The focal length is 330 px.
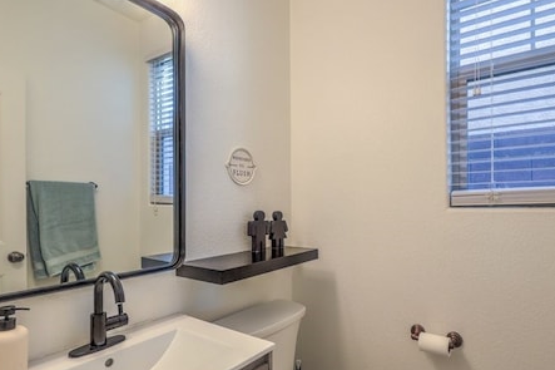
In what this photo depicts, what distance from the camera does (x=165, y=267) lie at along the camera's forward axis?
1.17m

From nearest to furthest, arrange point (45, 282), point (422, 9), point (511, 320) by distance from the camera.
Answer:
point (45, 282) < point (511, 320) < point (422, 9)

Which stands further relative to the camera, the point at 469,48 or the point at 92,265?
the point at 469,48

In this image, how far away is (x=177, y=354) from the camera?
0.99 meters

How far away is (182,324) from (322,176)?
928mm

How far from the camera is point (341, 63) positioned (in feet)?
5.26

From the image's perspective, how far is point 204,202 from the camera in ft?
4.36

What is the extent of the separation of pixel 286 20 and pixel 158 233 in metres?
1.29

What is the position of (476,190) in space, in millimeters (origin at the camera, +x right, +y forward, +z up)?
(805, 1252, -22)

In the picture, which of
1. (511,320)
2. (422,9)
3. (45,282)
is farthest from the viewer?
(422,9)

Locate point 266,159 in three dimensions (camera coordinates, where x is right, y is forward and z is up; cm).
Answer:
(-5, 162, 12)

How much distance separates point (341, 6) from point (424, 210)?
1.05 m

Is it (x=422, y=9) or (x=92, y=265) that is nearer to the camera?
(x=92, y=265)

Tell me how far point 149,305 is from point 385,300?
3.20 feet

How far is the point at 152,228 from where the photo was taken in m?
1.17

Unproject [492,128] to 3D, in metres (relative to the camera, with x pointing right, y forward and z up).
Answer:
(0.86, 1.25, 0.22)

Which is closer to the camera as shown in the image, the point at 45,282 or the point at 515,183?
the point at 45,282

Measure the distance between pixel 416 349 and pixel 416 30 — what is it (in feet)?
4.46

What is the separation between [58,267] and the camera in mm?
950

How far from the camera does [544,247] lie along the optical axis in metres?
1.08

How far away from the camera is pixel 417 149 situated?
1357 millimetres

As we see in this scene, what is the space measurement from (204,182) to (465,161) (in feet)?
3.50

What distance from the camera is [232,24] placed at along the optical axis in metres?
1.49
